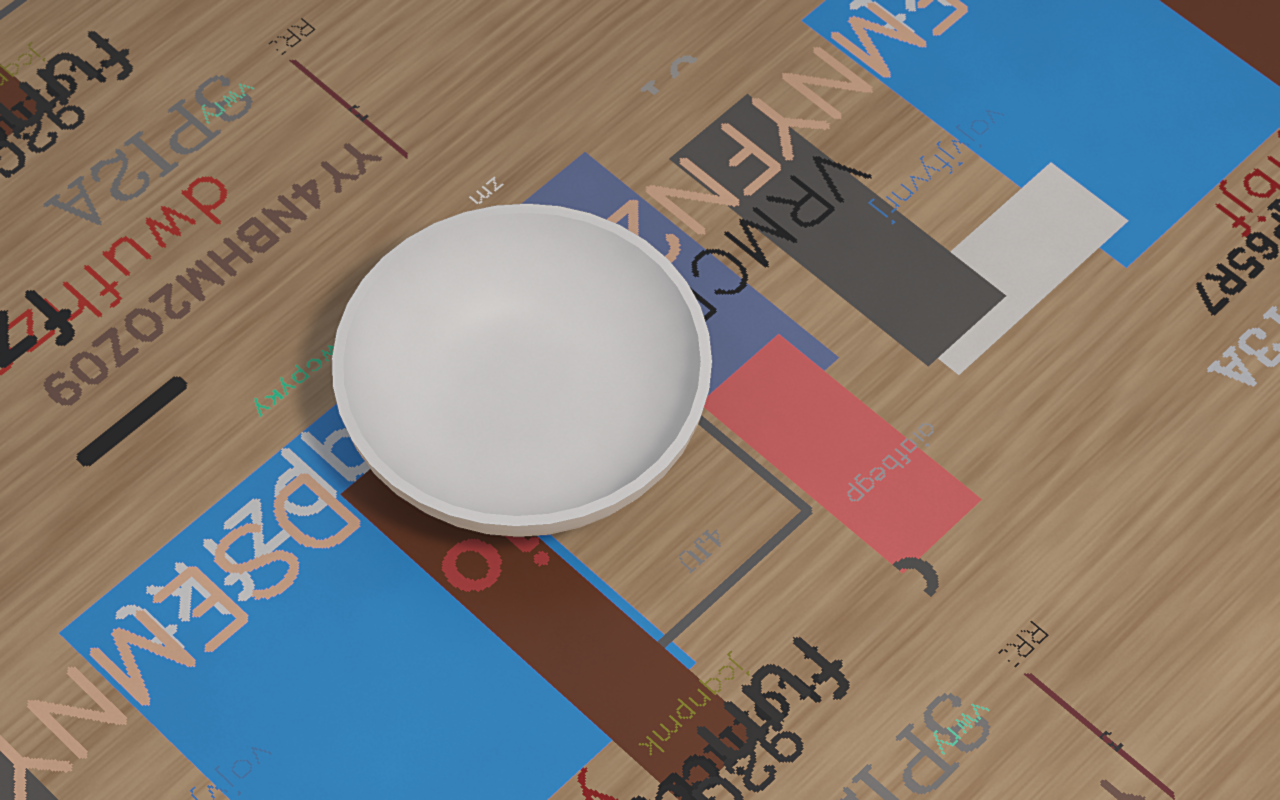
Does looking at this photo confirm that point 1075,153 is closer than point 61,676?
No

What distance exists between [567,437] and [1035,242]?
15.0 cm

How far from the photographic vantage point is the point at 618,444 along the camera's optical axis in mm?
870

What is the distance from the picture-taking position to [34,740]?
829 millimetres

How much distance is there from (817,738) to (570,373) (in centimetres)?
12.8

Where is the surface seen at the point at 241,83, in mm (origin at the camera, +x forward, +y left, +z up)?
(940, 119, 94)

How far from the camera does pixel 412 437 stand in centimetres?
86.9

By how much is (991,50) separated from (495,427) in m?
0.198

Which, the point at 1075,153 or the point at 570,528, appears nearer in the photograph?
the point at 570,528

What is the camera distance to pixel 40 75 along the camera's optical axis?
0.942 meters

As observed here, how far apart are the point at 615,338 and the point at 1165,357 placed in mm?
155

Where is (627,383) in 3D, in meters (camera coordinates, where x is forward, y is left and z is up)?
(0.880, 0.003, 0.005)

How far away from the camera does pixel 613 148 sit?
0.928 m

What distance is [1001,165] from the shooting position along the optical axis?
3.034 feet

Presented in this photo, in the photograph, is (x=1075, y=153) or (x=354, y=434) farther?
(x=1075, y=153)

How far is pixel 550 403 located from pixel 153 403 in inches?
4.37

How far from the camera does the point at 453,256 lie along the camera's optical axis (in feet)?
2.898

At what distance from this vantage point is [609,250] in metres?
0.881

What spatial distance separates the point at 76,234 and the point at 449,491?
143 millimetres

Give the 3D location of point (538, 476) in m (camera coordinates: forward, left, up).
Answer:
(0.866, 0.028, -0.021)

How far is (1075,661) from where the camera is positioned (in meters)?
0.841
